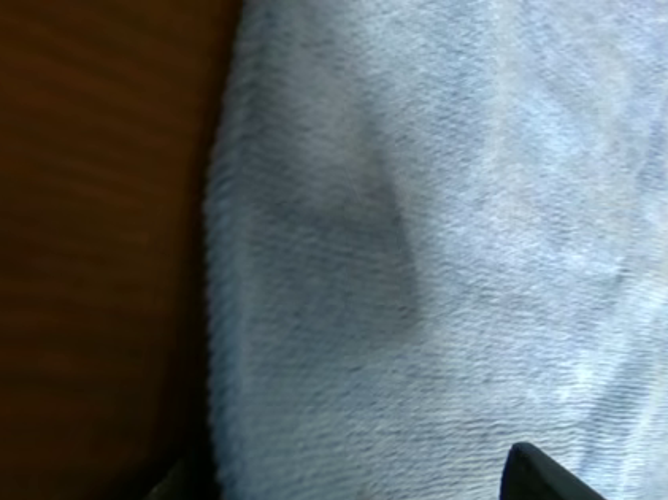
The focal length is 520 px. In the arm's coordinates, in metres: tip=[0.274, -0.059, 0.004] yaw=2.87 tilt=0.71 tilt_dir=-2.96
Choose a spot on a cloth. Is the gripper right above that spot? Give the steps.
Cloth: pixel (497, 157)
Where the gripper would land: (298, 437)
Gap right in the picture ≈ 0.060 m
Gap up in the picture ≈ 0.060 m
Picture right, in the arm's axes = (cos(yaw), sin(yaw)) = (cos(2.87), sin(2.87)) = (-0.963, 0.268)
Picture up, in the arm's axes = (-sin(yaw), cos(yaw)) = (-0.268, -0.963)
Move = gap right × picture right + gap up × picture up = 0.060 × (-0.963, 0.268) + 0.060 × (-0.268, -0.963) = (-0.074, -0.042) m
Goal = tip + move = (0.274, -0.059) + (-0.074, -0.042) = (0.200, -0.101) m
Distance to move = √((-0.074)² + (-0.042)²) = 0.085 m
Lined up (within 0.02 m)? 0.085 ≥ 0.02, so no
